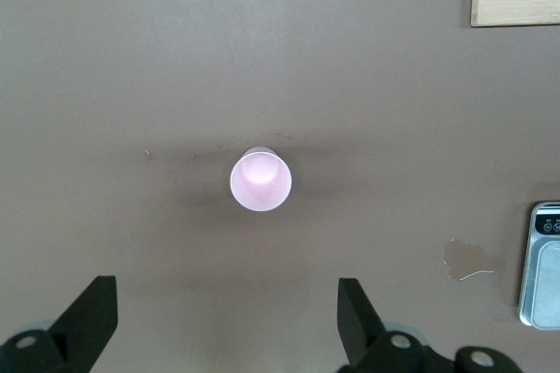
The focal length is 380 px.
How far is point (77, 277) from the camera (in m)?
0.585
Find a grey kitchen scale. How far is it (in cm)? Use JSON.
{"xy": [539, 302], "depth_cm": 56.5}
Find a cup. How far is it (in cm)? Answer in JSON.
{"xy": [260, 176], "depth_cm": 54.7}
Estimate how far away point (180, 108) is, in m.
0.533
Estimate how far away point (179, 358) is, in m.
0.615
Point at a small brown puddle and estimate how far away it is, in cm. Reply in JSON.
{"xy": [466, 259], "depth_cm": 58.2}
